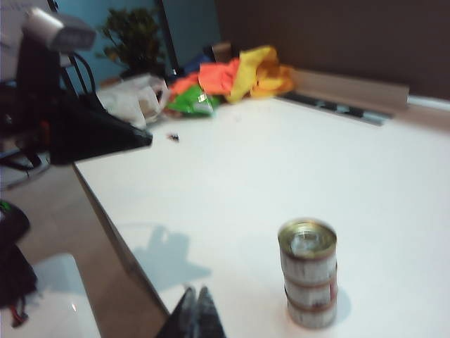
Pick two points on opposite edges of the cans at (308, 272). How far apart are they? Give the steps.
Real size ≈ 5.0 cm
Edges: (282, 273), (336, 272)
Apparent size = sqrt((336 - 282)^2 + (273 - 272)^2) = 54 px
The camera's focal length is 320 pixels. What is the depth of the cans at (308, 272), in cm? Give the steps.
Distance = focal length * real size / apparent size = 320 * 5.0 / 54 = 29.6 cm
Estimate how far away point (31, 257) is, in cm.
164.2
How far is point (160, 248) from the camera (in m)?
0.482
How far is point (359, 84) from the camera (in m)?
0.798
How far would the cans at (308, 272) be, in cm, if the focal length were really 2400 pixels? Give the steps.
Distance = focal length * real size / apparent size = 2400 * 5.0 / 54 = 222.2 cm
